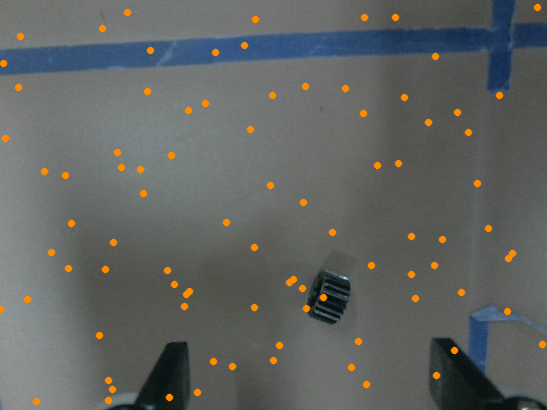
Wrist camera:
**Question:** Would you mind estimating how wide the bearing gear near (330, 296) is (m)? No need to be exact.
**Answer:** That'd be about 0.02 m.

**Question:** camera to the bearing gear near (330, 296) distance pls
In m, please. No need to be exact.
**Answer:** Its depth is about 0.18 m.

